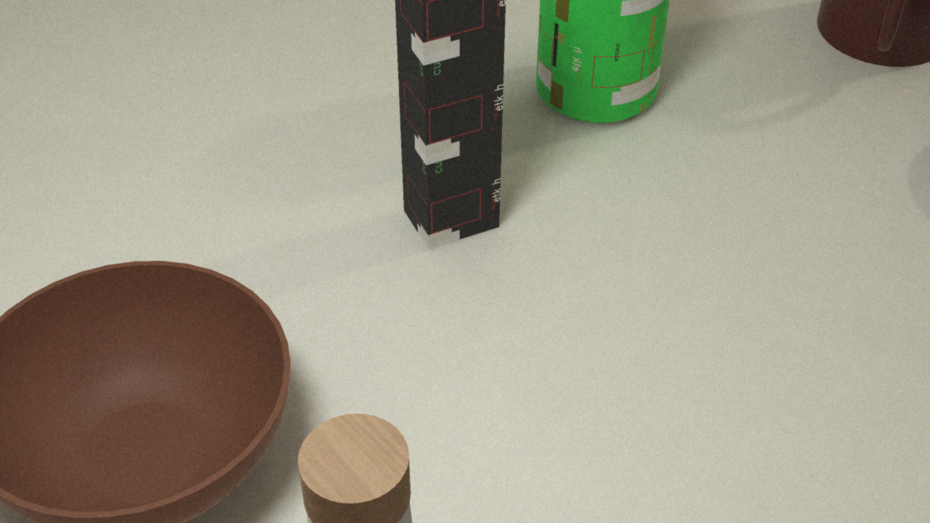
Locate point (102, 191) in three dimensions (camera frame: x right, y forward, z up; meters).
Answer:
(-0.220, 0.770, 0.042)

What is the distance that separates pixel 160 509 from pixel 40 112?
380mm

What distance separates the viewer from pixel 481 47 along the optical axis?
0.651 metres

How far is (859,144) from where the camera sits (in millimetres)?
803

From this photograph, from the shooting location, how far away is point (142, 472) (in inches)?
24.26

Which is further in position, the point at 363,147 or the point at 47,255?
the point at 363,147

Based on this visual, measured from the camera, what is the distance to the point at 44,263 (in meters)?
0.725

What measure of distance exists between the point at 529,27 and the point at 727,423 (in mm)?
364

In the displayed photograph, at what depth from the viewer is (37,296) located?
62.4cm

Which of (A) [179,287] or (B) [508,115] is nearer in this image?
(A) [179,287]

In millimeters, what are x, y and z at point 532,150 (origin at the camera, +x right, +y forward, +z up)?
(42, 798, 70)

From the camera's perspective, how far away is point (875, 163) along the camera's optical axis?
2.591ft

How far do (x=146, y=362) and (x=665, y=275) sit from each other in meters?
0.289

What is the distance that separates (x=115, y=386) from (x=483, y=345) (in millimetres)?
192

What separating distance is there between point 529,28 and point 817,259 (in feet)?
0.919

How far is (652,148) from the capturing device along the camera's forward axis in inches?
31.49

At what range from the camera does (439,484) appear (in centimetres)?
61.6

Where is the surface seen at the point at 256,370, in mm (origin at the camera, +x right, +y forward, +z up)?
(-104, 632, -54)

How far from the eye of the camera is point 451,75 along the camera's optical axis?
2.149 ft

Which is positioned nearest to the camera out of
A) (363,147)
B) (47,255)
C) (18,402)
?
(18,402)

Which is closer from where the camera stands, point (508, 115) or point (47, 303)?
point (47, 303)

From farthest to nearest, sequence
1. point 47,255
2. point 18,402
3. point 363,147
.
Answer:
point 363,147 → point 47,255 → point 18,402

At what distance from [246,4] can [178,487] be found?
42.4 cm
